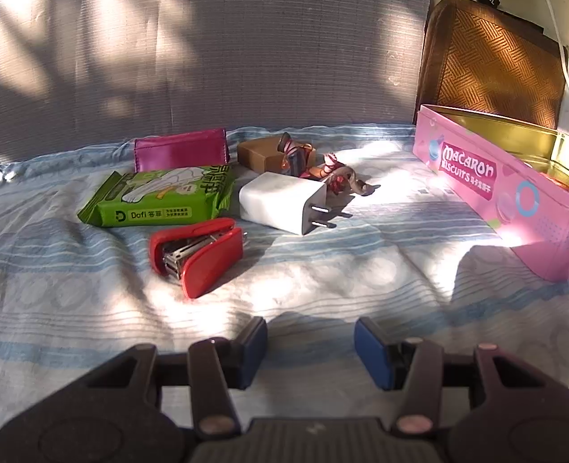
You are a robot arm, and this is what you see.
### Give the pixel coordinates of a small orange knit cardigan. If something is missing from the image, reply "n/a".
n/a

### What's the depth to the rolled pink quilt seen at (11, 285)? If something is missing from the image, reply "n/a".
n/a

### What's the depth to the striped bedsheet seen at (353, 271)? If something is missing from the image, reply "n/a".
8.0 inches

